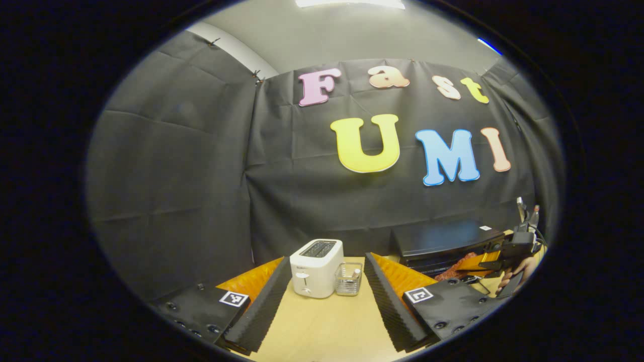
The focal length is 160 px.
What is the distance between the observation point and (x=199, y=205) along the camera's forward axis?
56.2 centimetres

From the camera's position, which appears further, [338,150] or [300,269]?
[338,150]

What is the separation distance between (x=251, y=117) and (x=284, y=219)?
81.5cm

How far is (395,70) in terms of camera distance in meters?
0.781

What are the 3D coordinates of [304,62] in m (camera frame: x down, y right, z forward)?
(-2.452, -0.318, 2.073)

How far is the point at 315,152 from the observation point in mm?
842

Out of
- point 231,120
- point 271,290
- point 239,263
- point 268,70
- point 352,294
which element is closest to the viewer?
point 271,290

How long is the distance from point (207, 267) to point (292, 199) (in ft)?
1.985

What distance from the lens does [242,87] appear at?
90.9 centimetres

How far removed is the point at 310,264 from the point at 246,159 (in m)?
0.789

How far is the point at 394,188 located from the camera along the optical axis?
28.10 inches

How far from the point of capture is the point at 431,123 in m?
0.683

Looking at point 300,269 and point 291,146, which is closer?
point 300,269

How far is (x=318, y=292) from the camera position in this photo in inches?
15.55

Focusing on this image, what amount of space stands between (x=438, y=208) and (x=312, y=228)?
661mm

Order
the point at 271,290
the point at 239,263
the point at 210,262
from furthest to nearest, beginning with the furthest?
the point at 239,263 > the point at 210,262 > the point at 271,290

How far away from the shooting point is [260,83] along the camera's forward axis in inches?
41.40

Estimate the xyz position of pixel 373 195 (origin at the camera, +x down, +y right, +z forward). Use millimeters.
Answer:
(66, 244, 740)

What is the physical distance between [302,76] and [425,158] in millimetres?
1086

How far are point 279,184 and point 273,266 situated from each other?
0.773 metres

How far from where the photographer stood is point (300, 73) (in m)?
1.010

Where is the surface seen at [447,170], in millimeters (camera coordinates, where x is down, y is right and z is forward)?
(-75, 633, 633)
